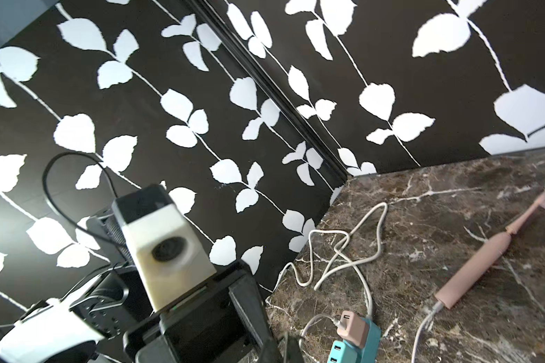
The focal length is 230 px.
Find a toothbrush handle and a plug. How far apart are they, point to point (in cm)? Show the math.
Toothbrush handle: at (494, 247), depth ≈ 35.0 cm
Plug: at (342, 357), depth ≈ 36.0 cm
Gap in the image plane ≈ 27.8 cm
Depth gap = 36.0 - 35.0 = 1.0 cm
Straight-line distance = sqrt(gap in the image plane^2 + depth gap^2) = sqrt(27.8^2 + 1.0^2) = 27.8 cm
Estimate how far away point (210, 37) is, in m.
0.73
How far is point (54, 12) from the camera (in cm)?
58.0
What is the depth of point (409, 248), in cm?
48.6
